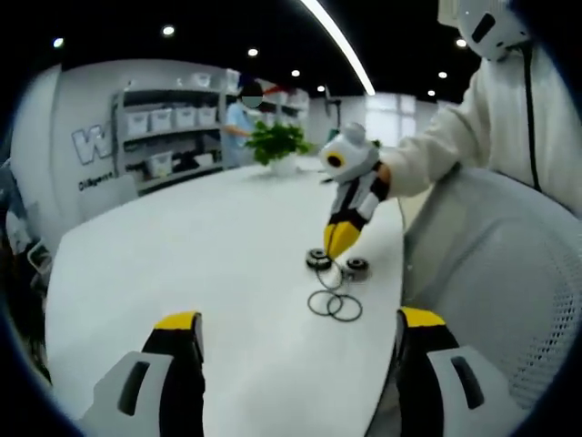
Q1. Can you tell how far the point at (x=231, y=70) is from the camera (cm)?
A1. It's 212.5 cm away.

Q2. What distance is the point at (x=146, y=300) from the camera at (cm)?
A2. That's 20.6 cm.

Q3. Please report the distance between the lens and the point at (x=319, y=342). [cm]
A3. I'd say 17.3 cm.

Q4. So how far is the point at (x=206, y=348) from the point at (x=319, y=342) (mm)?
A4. Straight line: 121 mm.

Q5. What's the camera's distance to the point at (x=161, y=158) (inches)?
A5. It's roughly 72.3 in from the lens.

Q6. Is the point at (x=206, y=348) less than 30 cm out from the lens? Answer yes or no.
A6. Yes.

